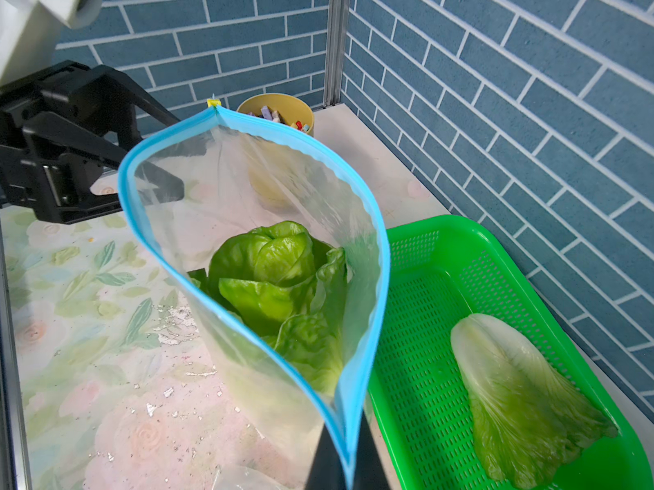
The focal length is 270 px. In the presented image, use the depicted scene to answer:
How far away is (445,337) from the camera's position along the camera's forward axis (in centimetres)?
43.0

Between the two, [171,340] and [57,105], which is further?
[171,340]

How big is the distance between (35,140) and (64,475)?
36.0cm

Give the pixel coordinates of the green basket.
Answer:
(421,382)

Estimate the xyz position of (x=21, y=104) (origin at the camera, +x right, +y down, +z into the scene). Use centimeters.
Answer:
(-16.6, -7.1, 16.0)

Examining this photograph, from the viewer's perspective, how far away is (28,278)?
427 mm

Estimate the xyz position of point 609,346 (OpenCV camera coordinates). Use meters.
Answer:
(0.434, 0.145, 0.400)

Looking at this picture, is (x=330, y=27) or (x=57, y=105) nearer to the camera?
(x=57, y=105)

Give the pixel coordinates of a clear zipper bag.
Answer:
(239,191)

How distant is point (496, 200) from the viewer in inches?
19.12

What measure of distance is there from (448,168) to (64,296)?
26.62 inches

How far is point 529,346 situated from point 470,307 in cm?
11.7

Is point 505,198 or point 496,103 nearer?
point 496,103

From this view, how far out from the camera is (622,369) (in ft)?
1.289

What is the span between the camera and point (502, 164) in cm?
45.8

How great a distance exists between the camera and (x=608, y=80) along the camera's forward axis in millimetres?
316

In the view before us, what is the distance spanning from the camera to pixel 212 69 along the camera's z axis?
578 mm

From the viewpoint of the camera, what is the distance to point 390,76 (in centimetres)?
58.8

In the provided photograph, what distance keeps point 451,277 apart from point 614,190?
0.769 feet
